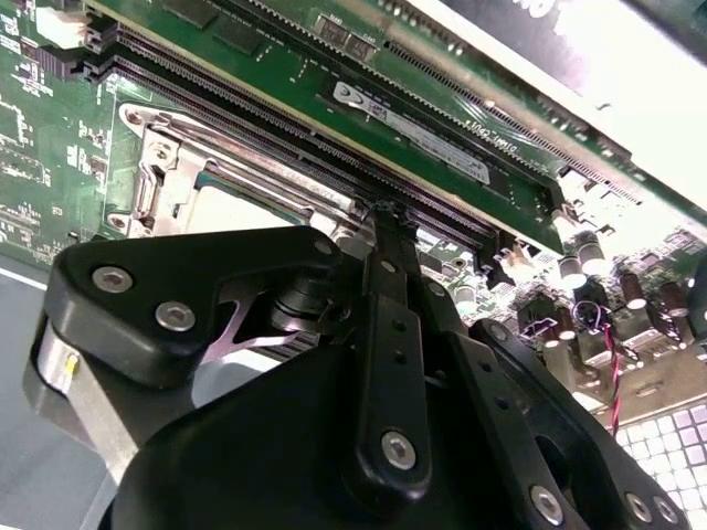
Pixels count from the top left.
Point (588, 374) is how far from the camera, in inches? About 7.1in
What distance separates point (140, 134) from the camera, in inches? About 5.7in
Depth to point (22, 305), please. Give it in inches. About 8.1in
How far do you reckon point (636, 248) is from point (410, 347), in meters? About 0.113m
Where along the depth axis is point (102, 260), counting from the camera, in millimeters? About 75mm
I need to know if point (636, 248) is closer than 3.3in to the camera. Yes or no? No
